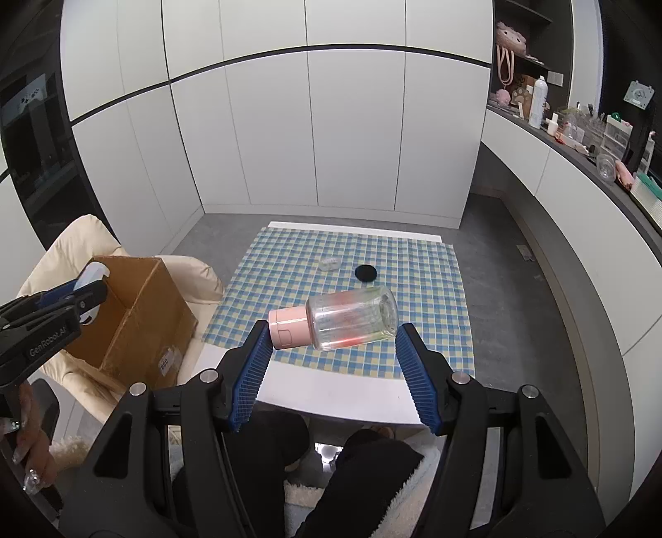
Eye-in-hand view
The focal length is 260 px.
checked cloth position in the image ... (414, 290)
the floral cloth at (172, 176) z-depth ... can't see any floral cloth
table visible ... yes
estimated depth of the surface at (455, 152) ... 45.6 in
